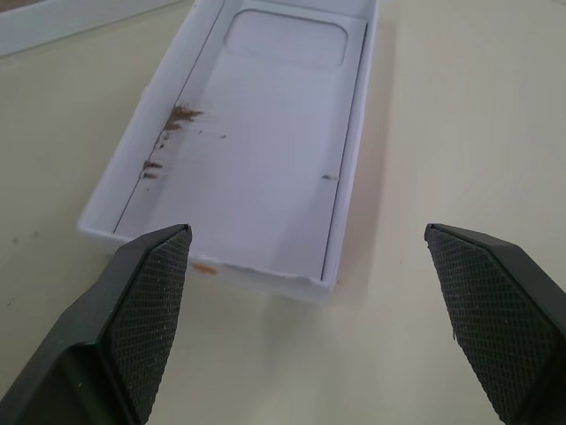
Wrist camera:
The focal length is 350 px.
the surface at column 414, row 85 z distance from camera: 21cm
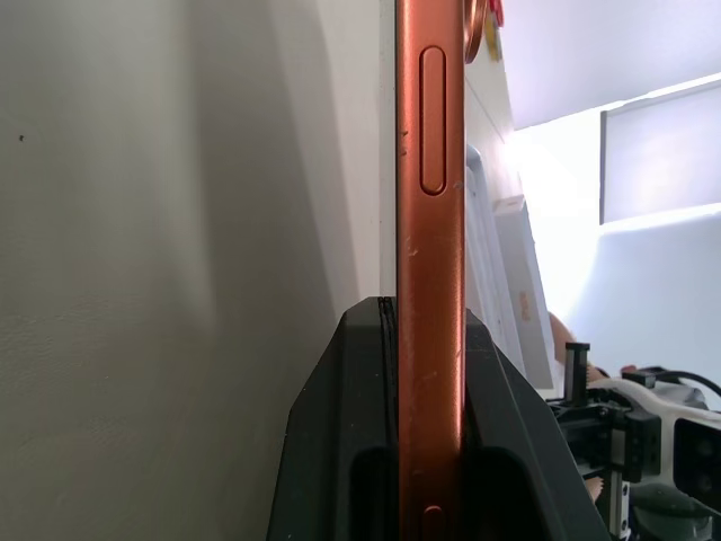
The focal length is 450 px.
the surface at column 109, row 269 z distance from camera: 8cm
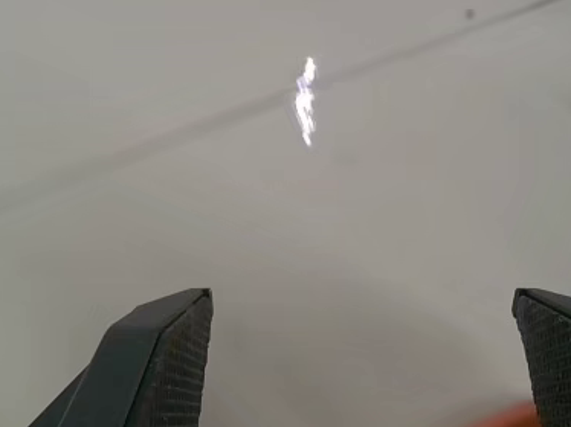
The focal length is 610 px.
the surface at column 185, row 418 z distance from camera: 8cm
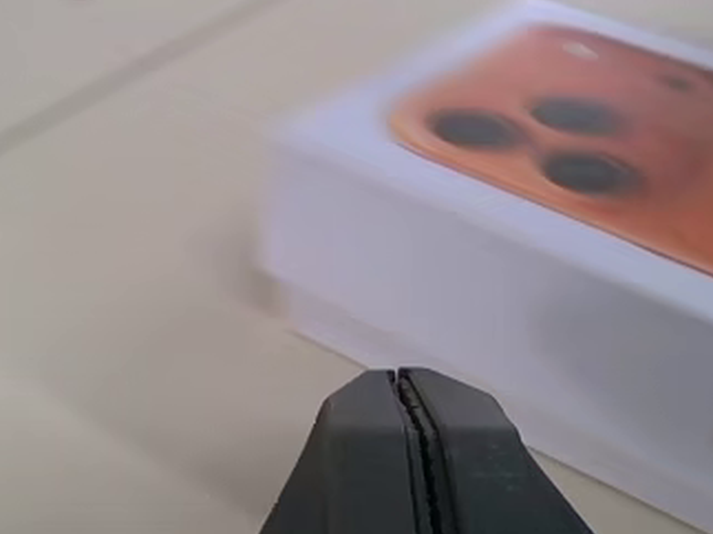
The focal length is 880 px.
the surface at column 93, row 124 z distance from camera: 21cm
